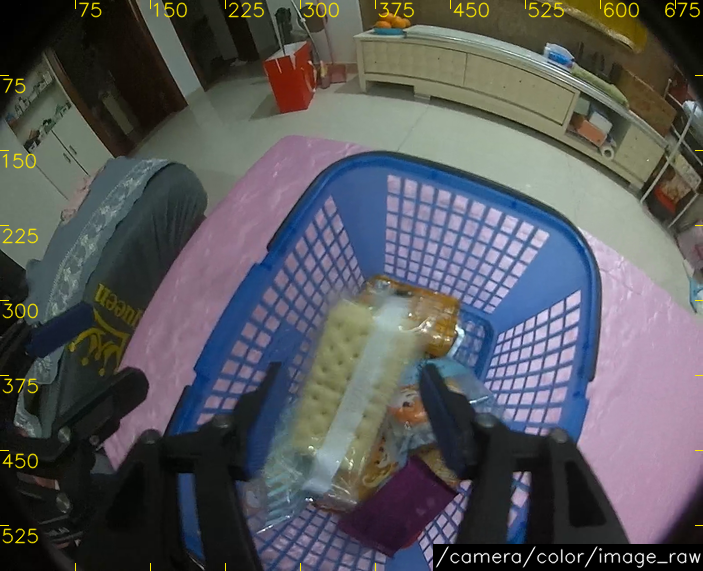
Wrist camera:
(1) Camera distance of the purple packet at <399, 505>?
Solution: 13.5 centimeters
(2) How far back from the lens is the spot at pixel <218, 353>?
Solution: 11.7 centimeters
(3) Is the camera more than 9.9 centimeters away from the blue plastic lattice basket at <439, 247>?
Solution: yes
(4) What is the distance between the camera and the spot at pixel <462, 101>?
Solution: 100.1 centimeters
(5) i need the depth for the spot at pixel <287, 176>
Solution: 33.6 centimeters
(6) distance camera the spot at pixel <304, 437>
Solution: 10.8 centimeters
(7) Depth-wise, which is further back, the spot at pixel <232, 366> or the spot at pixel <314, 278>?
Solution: the spot at pixel <314, 278>
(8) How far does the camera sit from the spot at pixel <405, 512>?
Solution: 13.3 centimeters
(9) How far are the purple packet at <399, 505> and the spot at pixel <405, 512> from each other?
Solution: 0.8 centimeters
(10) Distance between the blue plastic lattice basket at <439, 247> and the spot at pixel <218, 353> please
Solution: 16.4 centimeters
